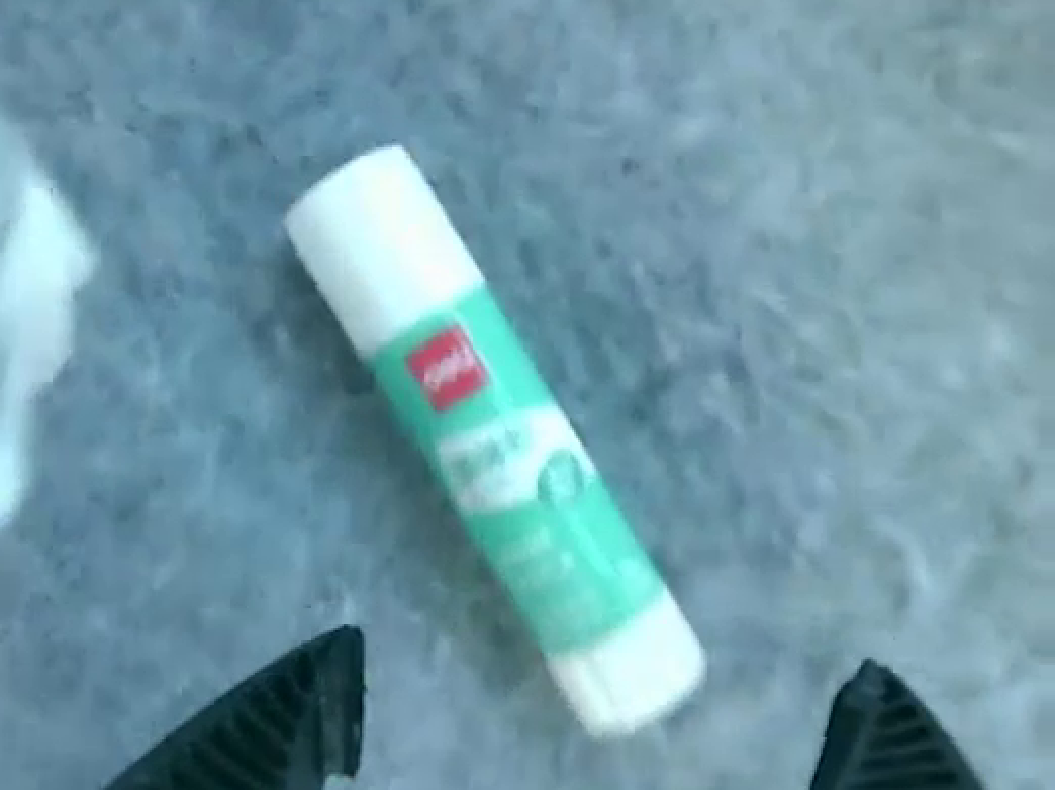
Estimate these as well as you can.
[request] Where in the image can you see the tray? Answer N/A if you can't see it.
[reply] N/A
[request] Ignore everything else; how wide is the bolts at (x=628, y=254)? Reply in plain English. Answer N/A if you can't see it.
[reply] N/A
